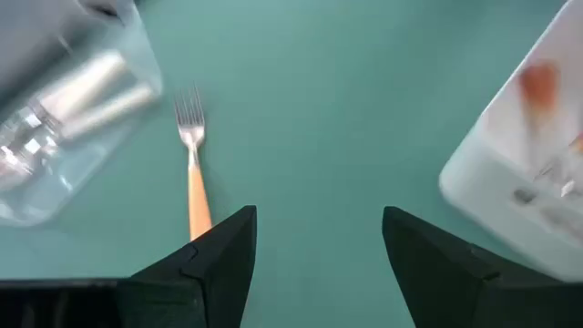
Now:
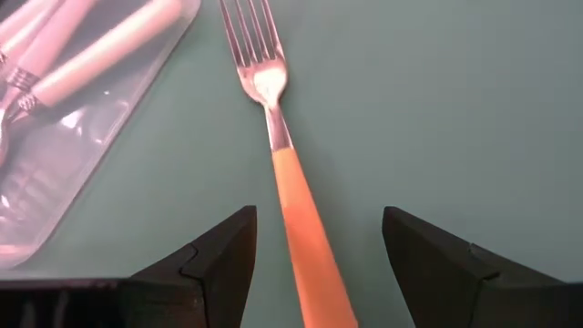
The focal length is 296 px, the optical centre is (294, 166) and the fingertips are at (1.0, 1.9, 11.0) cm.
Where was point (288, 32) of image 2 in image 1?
[209, 109]
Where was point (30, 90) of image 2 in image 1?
[58, 131]
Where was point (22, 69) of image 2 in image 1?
[55, 119]
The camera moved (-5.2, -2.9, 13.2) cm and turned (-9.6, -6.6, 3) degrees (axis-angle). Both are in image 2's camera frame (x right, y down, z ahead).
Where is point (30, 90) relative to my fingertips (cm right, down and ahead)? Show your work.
In image 1: (58, 131)
Lens distortion: small
With the camera's turn undone = (58, 131) rotated by (9.6, 6.6, -3) degrees = (101, 95)
Parallax in x = 101 − 30 = 71 px
Pixels from centre = 101 − 294 = -193 px
Depth = (focal length × move right − pixels from centre × move ahead) / parallax = (296 × (-5.2) − (-193) × 13.2) / 71 = (-1539.2 − (-2547.6)) / 71 = 1008.4 / 71 = 14.2 cm
Right of the camera = (x − centre x) × depth / focal length = (30 − 294) × 14.2 / 296 = -12.7 cm
Down from the camera = (y − centre y) × depth / focal length = (90 − 166) × 14.2 / 296 = -3.6 cm
Offset = (right, down, depth) − fingertips = (-12.7, -3.6, 14.2) − (1.0, 1.9, 11.0) = (-13.7, -5.5, 3.2) cm
Between the fingers? no
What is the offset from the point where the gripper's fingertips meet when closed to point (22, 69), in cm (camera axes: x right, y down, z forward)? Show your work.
In image 1: (55, 119)
Lens distortion: small
With the camera's turn undone = (55, 119) rotated by (9.6, 6.6, -3) degrees = (96, 84)
Parallax in x = 96 − 22 = 74 px
Pixels from centre = 96 − 294 = -198 px
Depth = (focal length × move right − pixels from centre × move ahead) / parallax = (296 × (-5.2) − (-198) × 13.2) / 74 = (-1539.2 − (-2613.6)) / 74 = 1074.4 / 74 = 14.5 cm
Right of the camera ≈ -13.5 cm
Down from the camera ≈ -4.8 cm
Offset = (right, down, depth) − fingertips = (-13.5, -4.8, 14.5) − (1.0, 1.9, 11.0) = (-14.5, -6.7, 3.5) cm
Between the fingers? no
